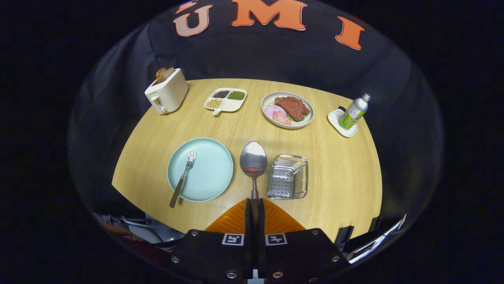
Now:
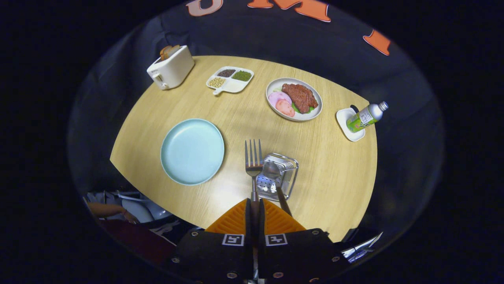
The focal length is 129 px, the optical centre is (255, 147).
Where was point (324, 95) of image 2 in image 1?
[313, 102]
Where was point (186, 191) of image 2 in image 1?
[198, 207]
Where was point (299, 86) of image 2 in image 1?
[289, 97]
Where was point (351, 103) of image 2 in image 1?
[338, 104]
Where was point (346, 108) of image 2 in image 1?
[335, 110]
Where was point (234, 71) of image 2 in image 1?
[228, 92]
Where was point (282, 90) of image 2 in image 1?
[276, 103]
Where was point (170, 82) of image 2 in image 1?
[169, 105]
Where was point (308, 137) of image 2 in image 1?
[307, 141]
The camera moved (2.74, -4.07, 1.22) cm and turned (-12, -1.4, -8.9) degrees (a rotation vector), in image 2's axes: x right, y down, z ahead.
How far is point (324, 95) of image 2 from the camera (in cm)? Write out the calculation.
Same point in image 1: (313, 102)
Lens distortion: too large to triangulate
Depth by eye ~ 42.7 cm
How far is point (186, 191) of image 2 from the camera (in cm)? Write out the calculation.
Same point in image 1: (198, 207)
Lens distortion: too large to triangulate
Depth by eye ~ 30.6 cm
